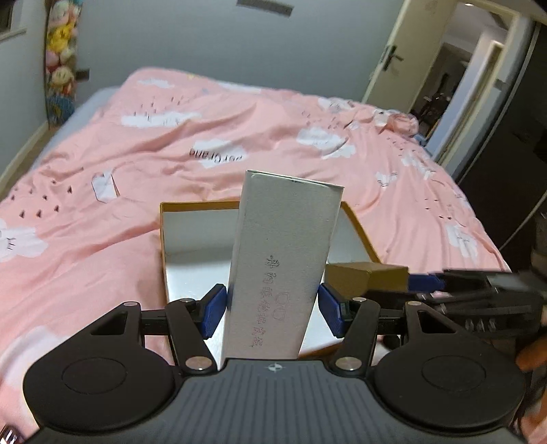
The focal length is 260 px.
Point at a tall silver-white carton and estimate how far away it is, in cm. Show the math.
Position in the image: (283, 260)
Endpoints: (231, 264), (320, 280)
Size in pixels = √((320 - 231)² + (280 - 264)²) = 90 px
Physical size ≈ 4.7 cm
Depth = focal length × physical size / size in pixels = 260 × 4.7 / 90 = 13.6 cm
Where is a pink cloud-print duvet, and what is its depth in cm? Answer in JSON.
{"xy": [239, 137], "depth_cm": 62.9}
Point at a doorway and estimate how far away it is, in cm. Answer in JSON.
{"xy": [454, 68], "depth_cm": 319.8}
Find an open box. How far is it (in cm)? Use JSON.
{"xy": [191, 208], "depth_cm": 32.8}
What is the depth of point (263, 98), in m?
0.72
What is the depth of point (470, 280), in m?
0.18
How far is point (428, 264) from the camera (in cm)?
42.4
